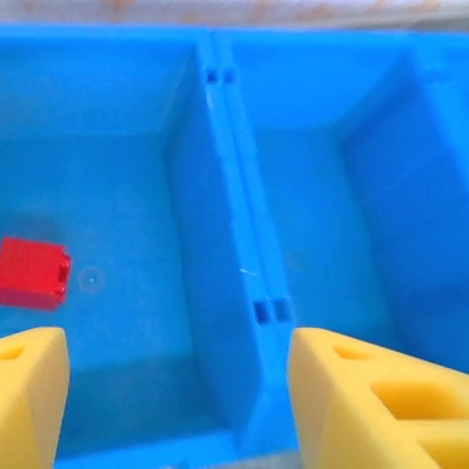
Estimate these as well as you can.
- left or right the red stepped brick: Left.
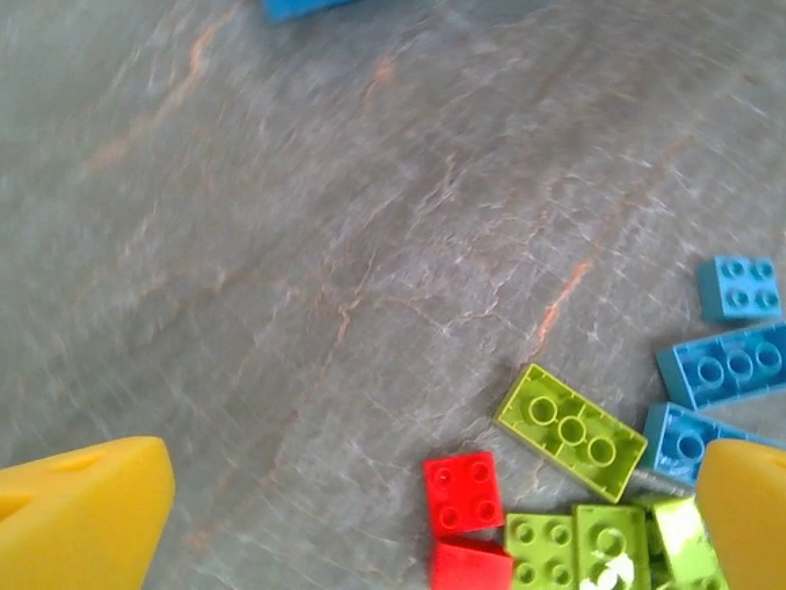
- left or right the red lego at (458, 482): Right.
